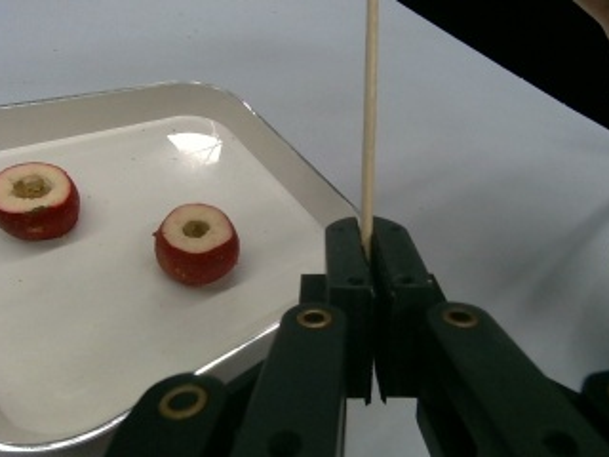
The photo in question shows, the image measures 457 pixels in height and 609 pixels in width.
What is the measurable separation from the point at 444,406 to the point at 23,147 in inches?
8.07

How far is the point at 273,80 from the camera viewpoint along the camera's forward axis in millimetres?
292

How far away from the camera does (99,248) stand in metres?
0.162

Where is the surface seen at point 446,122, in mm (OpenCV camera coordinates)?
(109, -81, 311)

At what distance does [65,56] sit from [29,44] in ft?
0.072

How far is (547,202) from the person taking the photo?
0.266m

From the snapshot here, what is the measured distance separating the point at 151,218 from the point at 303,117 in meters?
0.130

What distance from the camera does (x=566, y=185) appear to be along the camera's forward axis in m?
0.288

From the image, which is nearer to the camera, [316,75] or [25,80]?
[25,80]

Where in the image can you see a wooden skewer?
[370, 115]

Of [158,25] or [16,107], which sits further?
[158,25]

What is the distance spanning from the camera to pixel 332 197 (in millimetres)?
194

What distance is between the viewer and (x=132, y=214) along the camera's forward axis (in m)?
0.177

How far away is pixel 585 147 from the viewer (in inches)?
13.42

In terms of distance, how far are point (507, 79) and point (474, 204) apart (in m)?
0.241

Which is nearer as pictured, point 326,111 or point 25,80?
point 25,80

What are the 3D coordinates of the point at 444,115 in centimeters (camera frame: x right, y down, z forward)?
(11.0, -8.9, 31.9)

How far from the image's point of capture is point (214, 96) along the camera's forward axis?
23.0cm
